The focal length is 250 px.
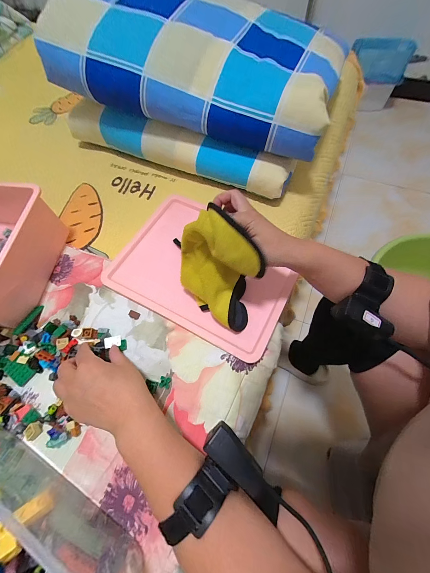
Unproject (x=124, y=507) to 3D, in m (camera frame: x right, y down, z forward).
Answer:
(-0.112, 0.272, 0.303)

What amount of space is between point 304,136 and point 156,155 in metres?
0.299

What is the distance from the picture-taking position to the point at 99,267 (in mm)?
456

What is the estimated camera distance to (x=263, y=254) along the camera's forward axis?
0.313 meters

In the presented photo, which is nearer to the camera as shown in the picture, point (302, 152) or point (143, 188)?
point (302, 152)

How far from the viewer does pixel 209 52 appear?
40.4 centimetres

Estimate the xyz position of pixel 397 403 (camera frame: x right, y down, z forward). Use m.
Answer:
(0.282, 0.181, 0.381)

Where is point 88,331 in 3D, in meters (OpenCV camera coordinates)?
(-0.207, 0.074, 0.402)

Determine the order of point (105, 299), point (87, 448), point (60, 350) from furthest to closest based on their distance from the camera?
point (105, 299) > point (60, 350) > point (87, 448)

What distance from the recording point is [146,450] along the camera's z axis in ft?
0.842

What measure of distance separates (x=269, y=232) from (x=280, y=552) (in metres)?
0.326

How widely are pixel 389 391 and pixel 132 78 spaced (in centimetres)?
67.7

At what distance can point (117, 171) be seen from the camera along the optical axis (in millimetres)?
575

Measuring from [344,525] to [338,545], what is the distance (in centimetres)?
2.9

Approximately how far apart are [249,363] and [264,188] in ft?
1.083

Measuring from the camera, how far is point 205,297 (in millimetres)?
379

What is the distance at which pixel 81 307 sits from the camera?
425mm

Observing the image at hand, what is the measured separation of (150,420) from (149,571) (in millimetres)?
168

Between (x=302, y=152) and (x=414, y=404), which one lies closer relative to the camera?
(x=414, y=404)

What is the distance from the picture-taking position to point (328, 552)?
0.292 metres

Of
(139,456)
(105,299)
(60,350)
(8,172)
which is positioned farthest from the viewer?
(8,172)

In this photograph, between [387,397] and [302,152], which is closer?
[387,397]

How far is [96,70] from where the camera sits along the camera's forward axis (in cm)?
44.6
